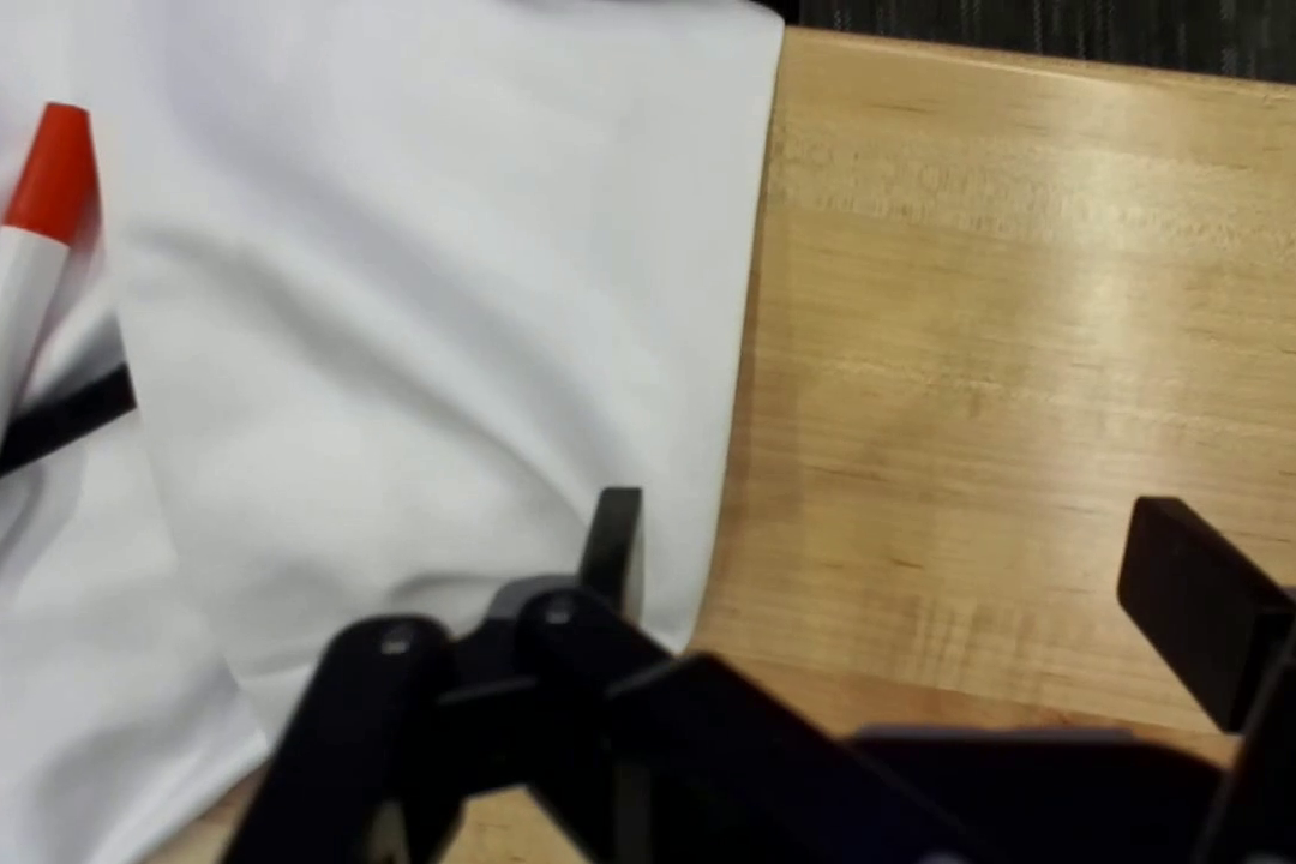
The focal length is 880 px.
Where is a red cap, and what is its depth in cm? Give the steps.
Location: (52, 193)
Edge pixels: (37, 233), (83, 109)
Size in pixels = √((83 − 37)² + (233 − 109)²) = 132 px
Physical size ≈ 3.7 cm
Distance = focal length × physical size / size in pixels = 880 × 3.7 / 132 = 24.7 cm
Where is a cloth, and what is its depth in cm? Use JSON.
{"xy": [415, 274], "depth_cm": 22.8}
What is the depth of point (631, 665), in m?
0.099
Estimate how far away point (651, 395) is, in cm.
23.7
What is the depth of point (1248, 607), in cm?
12.5
